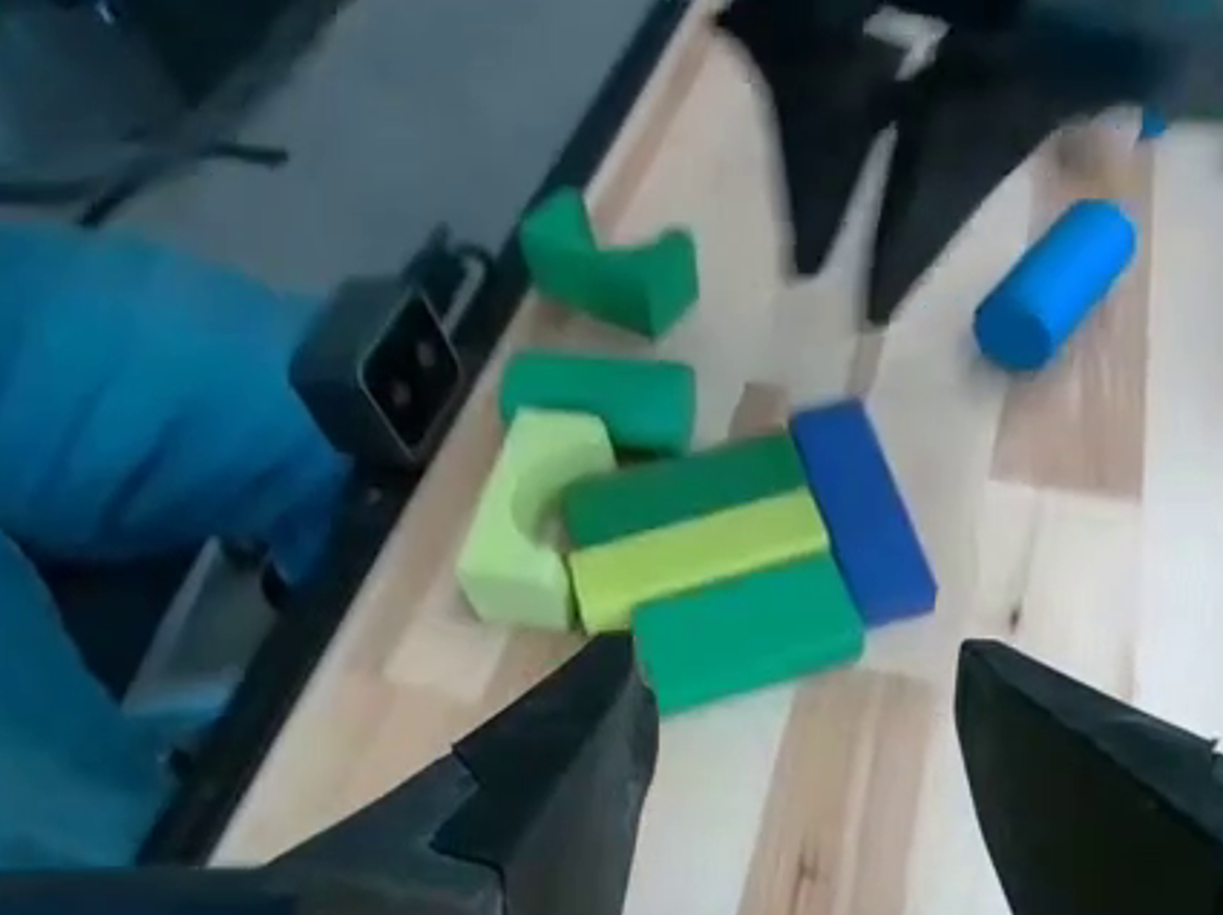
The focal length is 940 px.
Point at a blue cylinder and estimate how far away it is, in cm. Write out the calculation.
Position in the image: (1054, 280)
Opposite edges: (989, 362), (1122, 211)
Apparent span = √((1122 - 989)² + (362 - 211)²) = 201 px
Real span ≈ 7.1 cm
Distance from the camera = focal length · real span / apparent span = 940 · 7.1 / 201 = 33.2 cm
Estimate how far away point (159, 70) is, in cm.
208.7
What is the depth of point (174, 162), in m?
1.987
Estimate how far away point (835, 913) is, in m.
0.227
